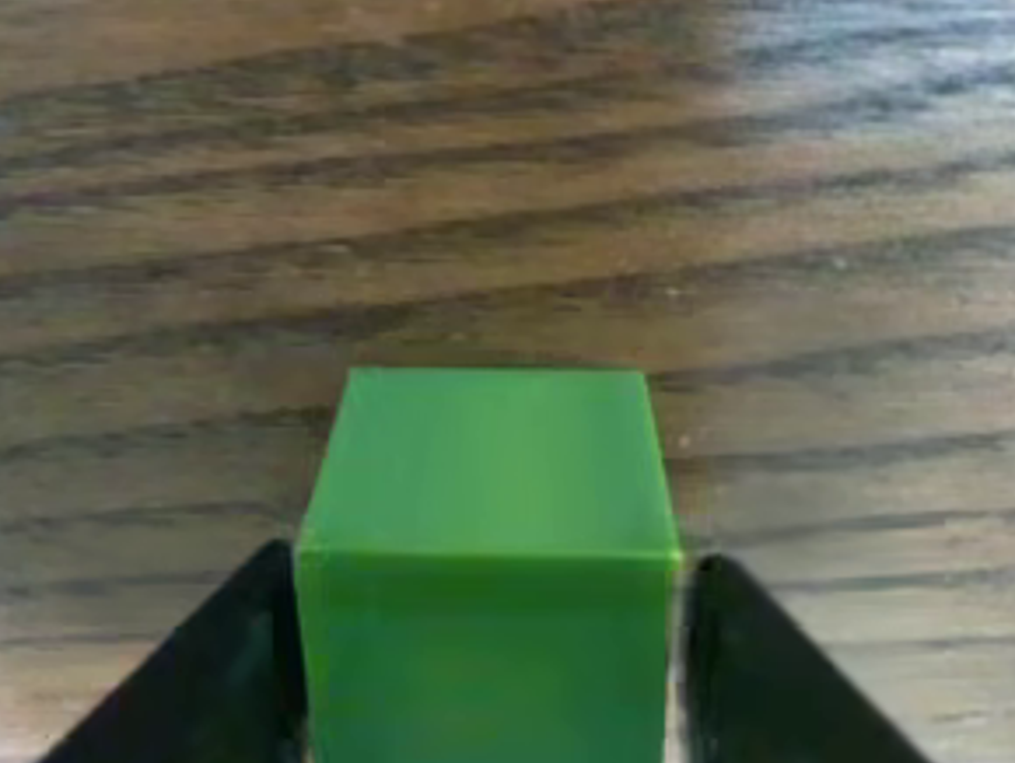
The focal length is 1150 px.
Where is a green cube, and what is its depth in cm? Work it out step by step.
Position in the image: (484, 565)
Opposite edges: (299, 602), (670, 602)
Size in the image = 670 − 299 = 371 px
Physical size ≈ 2.5 cm
Distance from the camera = focal length × physical size ÷ size in the image = 1150 × 2.5 ÷ 371 = 7.7 cm
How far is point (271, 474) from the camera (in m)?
0.105
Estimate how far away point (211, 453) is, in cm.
10.4
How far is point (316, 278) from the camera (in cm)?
9.8
